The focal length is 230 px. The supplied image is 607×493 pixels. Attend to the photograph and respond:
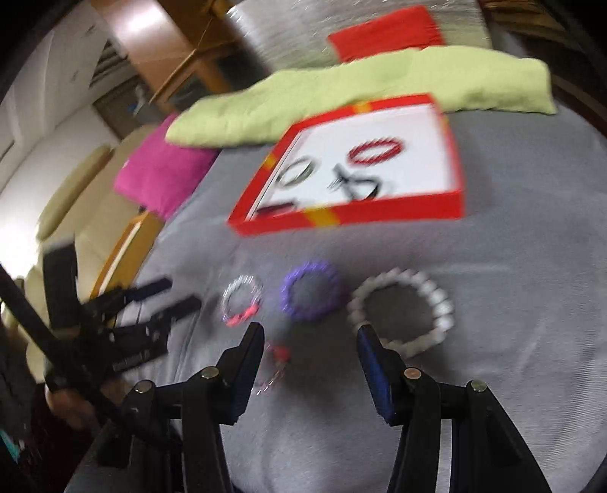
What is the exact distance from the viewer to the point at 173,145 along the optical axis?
1.705 feet

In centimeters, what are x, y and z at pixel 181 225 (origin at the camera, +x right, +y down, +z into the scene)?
(-26.6, -8.8, 43.6)

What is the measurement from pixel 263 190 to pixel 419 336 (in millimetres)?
291

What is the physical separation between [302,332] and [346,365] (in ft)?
0.149

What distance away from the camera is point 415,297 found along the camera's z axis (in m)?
0.145

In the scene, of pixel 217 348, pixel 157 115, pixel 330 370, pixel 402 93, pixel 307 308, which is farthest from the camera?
pixel 157 115

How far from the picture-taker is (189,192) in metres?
0.534

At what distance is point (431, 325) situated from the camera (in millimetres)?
129

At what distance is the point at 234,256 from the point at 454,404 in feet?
0.872

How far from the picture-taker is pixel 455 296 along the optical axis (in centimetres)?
13.1

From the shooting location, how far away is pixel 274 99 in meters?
0.382

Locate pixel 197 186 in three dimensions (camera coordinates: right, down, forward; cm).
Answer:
(-29.0, -21.3, 54.2)

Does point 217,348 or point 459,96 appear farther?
point 459,96

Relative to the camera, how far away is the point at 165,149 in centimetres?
52.2

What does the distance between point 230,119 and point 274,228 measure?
1.131ft

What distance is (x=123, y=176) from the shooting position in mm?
540

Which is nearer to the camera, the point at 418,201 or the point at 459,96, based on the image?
the point at 418,201
